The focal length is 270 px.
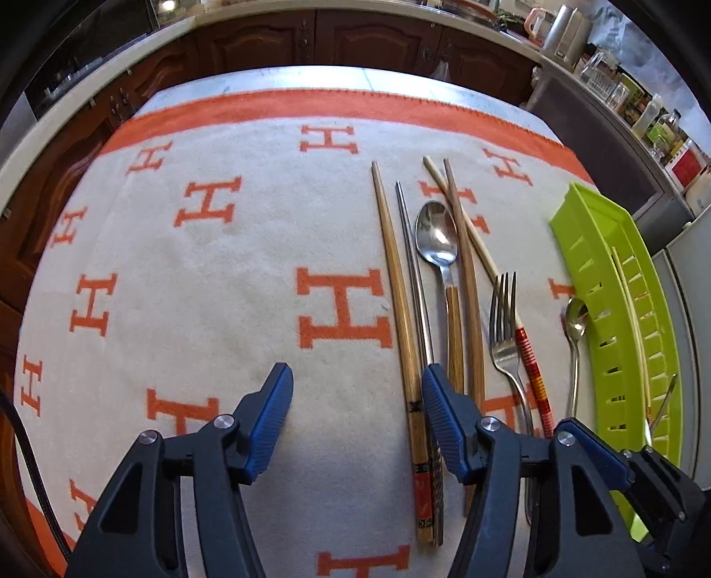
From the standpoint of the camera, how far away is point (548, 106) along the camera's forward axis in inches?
20.98

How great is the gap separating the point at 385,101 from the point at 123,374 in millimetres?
332

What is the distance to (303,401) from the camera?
0.396ft

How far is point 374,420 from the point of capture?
120 millimetres

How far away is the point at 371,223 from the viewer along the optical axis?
16.4 centimetres

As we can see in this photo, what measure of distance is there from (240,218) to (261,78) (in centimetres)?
26.8

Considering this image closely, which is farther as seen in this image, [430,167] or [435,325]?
[430,167]

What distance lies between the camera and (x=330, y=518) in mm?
99

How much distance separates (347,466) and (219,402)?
0.07 meters

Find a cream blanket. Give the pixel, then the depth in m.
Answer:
[248, 276], 0.142 m

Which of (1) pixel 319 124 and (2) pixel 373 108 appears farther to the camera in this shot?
(2) pixel 373 108

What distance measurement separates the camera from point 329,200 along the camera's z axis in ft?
0.55

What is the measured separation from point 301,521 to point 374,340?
9.9 cm

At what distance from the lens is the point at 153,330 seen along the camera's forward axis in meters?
0.12

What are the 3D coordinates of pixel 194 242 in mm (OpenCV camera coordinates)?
(-100, -37, 147)

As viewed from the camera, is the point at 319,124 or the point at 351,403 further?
the point at 319,124

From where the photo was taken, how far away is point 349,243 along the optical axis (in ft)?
0.51

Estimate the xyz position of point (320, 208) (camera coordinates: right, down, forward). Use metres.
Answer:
(-0.021, -0.059, 0.165)

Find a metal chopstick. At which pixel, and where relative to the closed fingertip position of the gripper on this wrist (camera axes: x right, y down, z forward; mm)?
(413, 276), offset (33, -49, 20)

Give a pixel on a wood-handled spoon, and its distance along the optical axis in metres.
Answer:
[438,239], 0.155 metres
